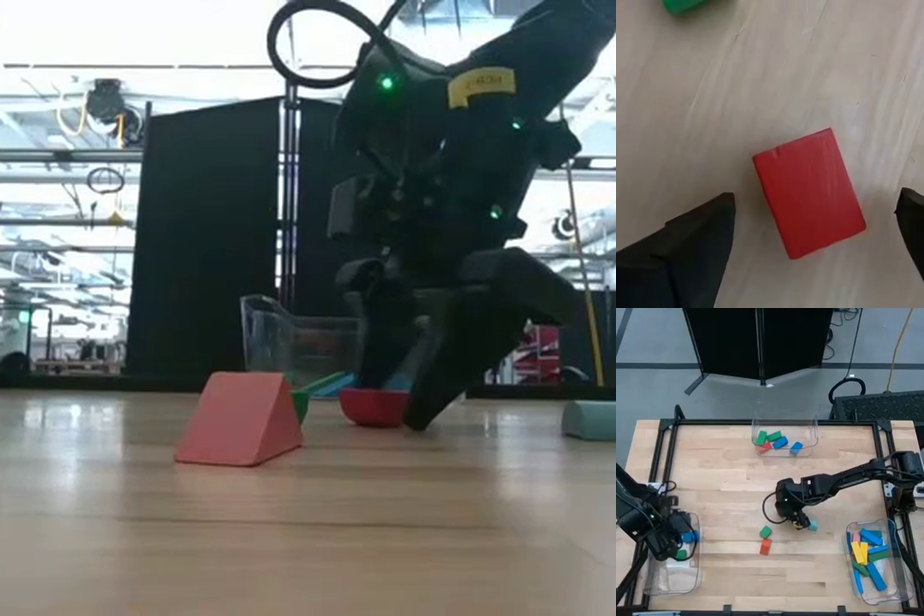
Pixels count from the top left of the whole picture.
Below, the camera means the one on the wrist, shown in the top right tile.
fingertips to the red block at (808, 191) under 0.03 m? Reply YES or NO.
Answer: YES
